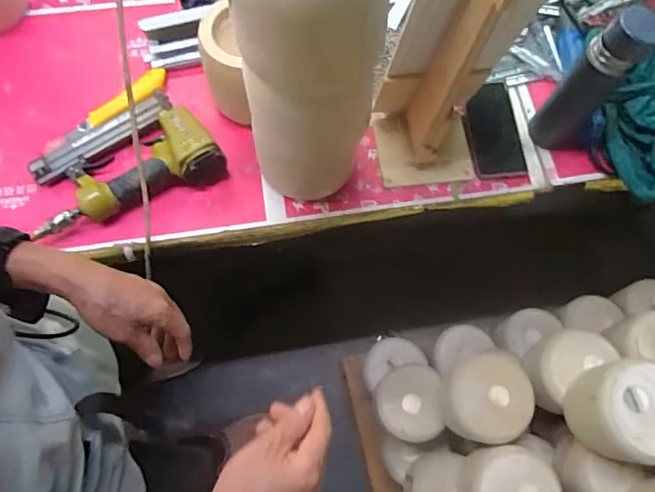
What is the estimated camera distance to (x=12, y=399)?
362 mm

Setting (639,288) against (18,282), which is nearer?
(18,282)

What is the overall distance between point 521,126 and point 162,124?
533 millimetres

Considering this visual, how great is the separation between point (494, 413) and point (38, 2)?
101.5cm

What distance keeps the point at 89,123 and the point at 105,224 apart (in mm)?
158

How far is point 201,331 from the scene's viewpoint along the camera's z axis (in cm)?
128.7

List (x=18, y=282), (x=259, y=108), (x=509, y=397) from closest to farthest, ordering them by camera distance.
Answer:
1. (x=18, y=282)
2. (x=259, y=108)
3. (x=509, y=397)

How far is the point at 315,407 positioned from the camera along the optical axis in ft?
1.36

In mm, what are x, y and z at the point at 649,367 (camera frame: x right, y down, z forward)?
(444, 168, 662)

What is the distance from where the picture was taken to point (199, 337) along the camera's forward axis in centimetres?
128.3

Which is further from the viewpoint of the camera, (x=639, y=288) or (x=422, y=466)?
(x=639, y=288)

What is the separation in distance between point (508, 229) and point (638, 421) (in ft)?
2.72

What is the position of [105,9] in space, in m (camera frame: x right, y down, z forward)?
(-0.363, -0.386, 0.816)

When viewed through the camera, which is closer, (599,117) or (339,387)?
(599,117)

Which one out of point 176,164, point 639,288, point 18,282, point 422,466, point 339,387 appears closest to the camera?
point 18,282

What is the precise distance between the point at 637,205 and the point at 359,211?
45.26 inches

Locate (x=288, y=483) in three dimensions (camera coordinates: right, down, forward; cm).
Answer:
(-2.9, 17.6, 36.5)

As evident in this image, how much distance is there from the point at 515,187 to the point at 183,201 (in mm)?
487

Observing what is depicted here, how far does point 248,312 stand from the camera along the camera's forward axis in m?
1.32

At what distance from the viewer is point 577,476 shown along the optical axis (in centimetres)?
74.7

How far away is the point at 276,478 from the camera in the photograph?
1.206 ft

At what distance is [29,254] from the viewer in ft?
1.47

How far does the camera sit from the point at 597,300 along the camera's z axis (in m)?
1.13
